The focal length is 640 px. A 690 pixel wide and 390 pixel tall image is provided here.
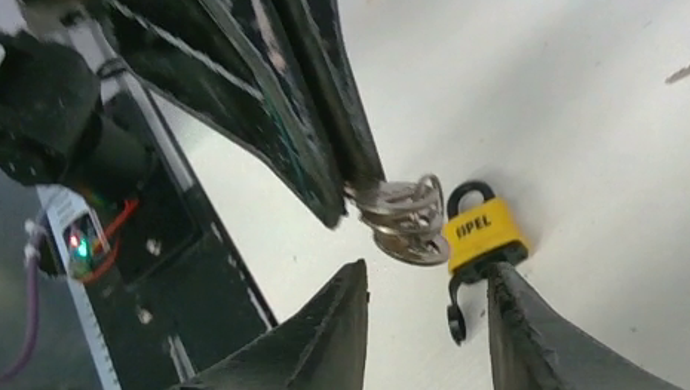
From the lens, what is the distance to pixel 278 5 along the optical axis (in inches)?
5.97

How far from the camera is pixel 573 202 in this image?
0.385m

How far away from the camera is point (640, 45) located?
0.412m

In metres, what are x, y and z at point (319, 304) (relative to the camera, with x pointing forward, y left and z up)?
(0.116, 0.004, -0.020)

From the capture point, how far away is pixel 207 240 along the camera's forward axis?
50.0 cm

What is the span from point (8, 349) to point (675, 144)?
515mm

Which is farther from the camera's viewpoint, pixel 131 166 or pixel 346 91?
pixel 131 166

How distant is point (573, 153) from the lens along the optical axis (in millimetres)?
399

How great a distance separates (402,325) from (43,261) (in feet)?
1.073

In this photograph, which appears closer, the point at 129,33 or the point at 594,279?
the point at 129,33

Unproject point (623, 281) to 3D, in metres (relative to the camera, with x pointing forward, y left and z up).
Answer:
(0.350, -0.160, -0.050)

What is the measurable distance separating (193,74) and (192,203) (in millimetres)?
354

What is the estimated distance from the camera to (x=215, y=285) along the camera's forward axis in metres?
0.477

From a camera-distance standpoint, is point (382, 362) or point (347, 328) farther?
point (382, 362)

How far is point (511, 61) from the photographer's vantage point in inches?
17.80

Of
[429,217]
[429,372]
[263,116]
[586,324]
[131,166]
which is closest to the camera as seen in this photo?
[429,217]

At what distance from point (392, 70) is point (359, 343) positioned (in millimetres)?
392

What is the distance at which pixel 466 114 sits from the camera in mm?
449

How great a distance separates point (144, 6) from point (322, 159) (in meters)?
0.061

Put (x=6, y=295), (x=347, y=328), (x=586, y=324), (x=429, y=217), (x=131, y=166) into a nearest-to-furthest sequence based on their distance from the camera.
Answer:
1. (x=347, y=328)
2. (x=429, y=217)
3. (x=586, y=324)
4. (x=131, y=166)
5. (x=6, y=295)

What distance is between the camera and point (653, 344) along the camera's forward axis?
0.328 m

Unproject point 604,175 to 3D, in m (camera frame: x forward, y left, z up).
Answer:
(0.383, -0.162, 0.012)

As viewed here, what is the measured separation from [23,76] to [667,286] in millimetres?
421
